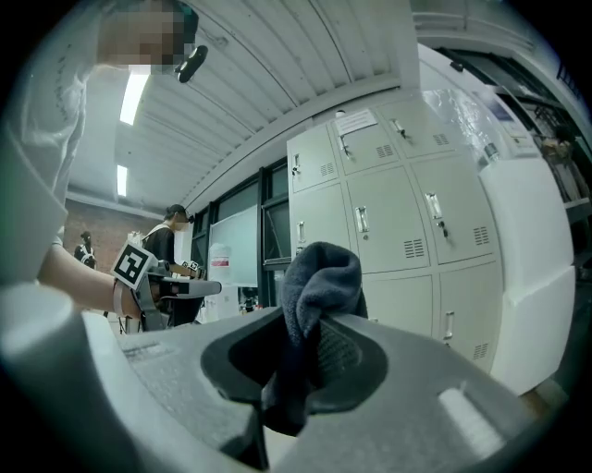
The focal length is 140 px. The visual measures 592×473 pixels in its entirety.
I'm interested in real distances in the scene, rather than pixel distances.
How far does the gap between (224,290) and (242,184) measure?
1.989m

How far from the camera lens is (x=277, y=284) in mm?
1887

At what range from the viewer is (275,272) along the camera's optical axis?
1.932m

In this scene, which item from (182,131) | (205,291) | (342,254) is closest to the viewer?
(342,254)

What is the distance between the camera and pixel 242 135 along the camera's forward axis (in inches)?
70.96

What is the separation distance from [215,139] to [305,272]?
2.637m

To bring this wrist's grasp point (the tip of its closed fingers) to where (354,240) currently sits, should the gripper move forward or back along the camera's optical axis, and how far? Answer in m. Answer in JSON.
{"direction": "forward", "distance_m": 0.447}

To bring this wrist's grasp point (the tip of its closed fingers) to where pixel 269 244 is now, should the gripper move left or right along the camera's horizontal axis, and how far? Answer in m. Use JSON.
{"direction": "left", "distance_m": 0.375}

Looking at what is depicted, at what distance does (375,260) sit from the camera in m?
0.498

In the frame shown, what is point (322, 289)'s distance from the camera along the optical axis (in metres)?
0.086

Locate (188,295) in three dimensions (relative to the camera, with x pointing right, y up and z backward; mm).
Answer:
(-183, -99, -192)

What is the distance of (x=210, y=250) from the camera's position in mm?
1544

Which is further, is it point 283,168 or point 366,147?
point 283,168

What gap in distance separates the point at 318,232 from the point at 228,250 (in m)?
1.322

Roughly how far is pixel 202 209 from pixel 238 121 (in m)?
2.786

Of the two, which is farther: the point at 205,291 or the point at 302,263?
the point at 205,291

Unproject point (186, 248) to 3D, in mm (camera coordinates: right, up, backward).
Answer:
(-3077, -339, -3322)

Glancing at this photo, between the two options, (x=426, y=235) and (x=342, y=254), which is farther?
(x=426, y=235)

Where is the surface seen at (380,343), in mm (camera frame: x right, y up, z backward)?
(40, -51, -51)

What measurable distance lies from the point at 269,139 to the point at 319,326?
85.49 inches

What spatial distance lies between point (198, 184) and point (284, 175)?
89.82 inches

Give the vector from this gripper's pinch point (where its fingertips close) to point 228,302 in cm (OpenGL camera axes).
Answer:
(-76.0, -68.5, -129.0)

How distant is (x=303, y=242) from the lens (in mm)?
682

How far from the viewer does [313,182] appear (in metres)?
0.711

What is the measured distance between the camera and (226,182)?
2.488 m

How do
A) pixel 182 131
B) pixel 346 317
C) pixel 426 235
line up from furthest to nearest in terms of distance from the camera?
pixel 182 131 → pixel 426 235 → pixel 346 317

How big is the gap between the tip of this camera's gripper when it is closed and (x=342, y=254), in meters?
0.058
